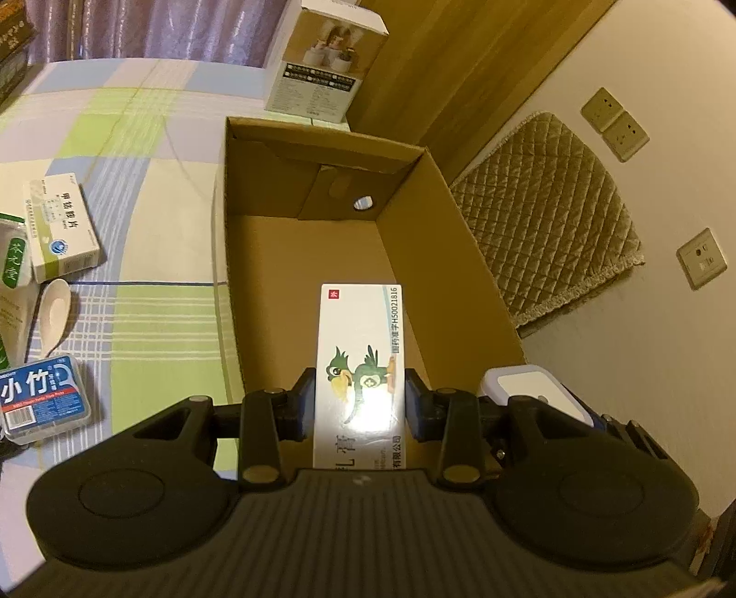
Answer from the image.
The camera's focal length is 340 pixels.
The front-to-back separation from the spot at x=497, y=313 back to the spot at x=183, y=183 is 66 mm.
The distance from the camera to the spot at x=621, y=147 exceeds that to the spot at x=250, y=472 by 447 mm.
The additional distance from the camera to the spot at x=108, y=158, beyond the spot at x=331, y=465, is 182 mm.
A straight line from the spot at x=310, y=180 to the spot at x=497, y=313 would be 221 mm long.
The 3D distance between the spot at x=250, y=472 and the spot at x=183, y=183 comes to 372 mm.
Taking depth into account, the spot at x=621, y=147 and the spot at x=108, y=158 are 871 mm apart.
Relative to the camera, the spot at x=310, y=180 sits at a depth of 334 mm.
